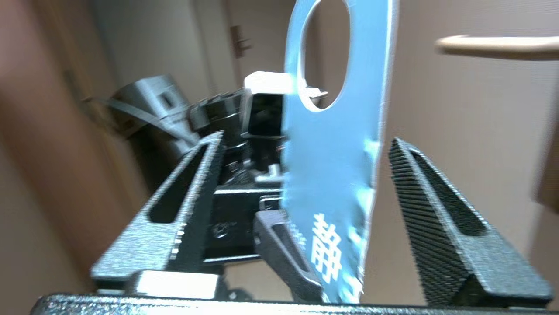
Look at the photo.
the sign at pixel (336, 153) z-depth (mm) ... 106
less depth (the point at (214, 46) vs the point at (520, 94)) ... point at (520, 94)
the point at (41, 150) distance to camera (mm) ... 1096
